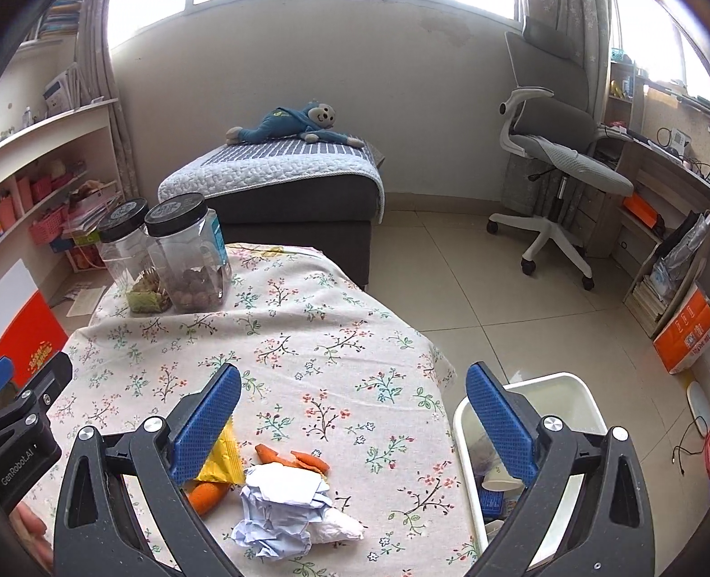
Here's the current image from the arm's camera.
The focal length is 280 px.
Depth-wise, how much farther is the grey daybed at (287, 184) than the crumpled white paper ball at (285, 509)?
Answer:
The grey daybed at (287, 184) is 413 mm farther back.
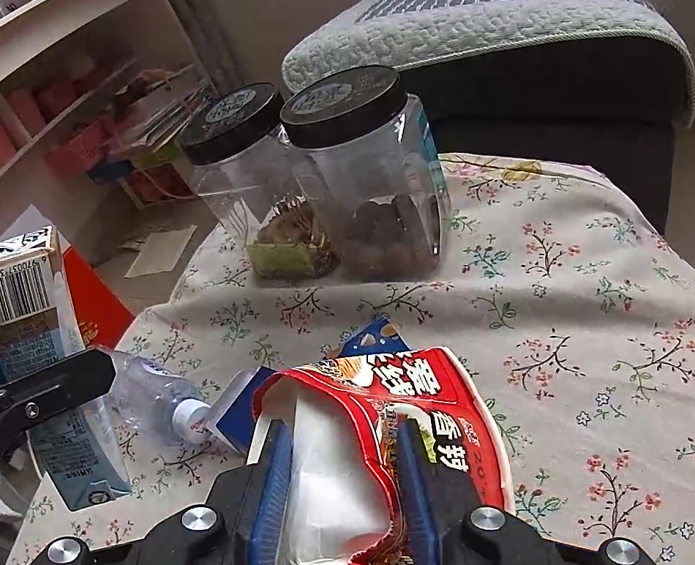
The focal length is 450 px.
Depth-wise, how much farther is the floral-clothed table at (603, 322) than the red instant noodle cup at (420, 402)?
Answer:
The floral-clothed table at (603, 322) is 148 mm farther back.
